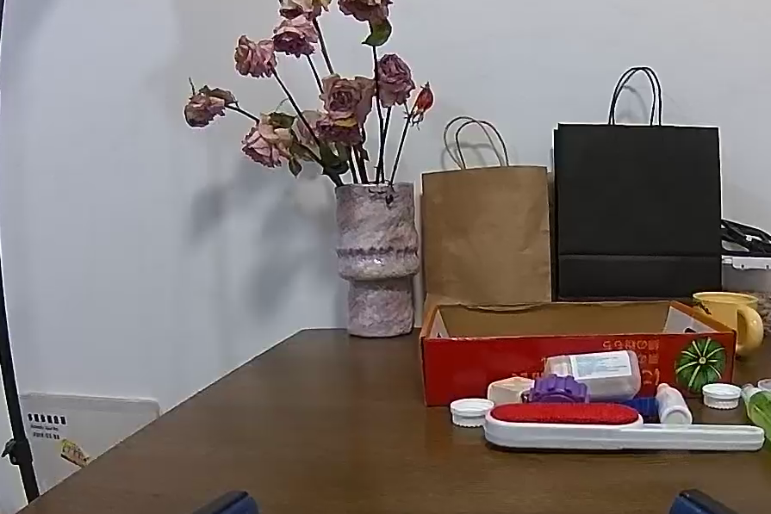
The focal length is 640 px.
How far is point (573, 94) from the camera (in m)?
1.005
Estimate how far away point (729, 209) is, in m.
1.015
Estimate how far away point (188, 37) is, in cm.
105.0
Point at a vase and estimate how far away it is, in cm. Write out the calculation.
Position in the image: (375, 215)
Endpoints: (338, 260), (419, 259)
Span in pixels = sqrt((419 - 338)^2 + (260 - 259)^2) = 81 px
Real span: about 12.7 cm
Depth = focal length * real span / span in pixels = 640 * 12.7 / 81 = 100.3 cm
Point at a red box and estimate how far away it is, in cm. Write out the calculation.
Position in the image: (470, 348)
Endpoints: (421, 355), (734, 351)
Span in pixels = sqrt((734 - 421)^2 + (355 - 351)^2) = 313 px
Real span: about 32.7 cm
Depth = focal length * real span / span in pixels = 640 * 32.7 / 313 = 66.9 cm
